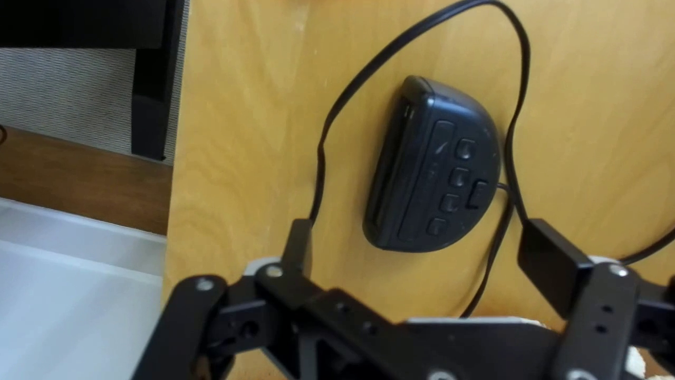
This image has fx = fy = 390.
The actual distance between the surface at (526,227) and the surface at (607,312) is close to 0.069 m.
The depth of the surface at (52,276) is 0.898 m.
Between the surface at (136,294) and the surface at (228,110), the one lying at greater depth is the surface at (136,294).
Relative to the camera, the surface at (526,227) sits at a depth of 0.156 m.
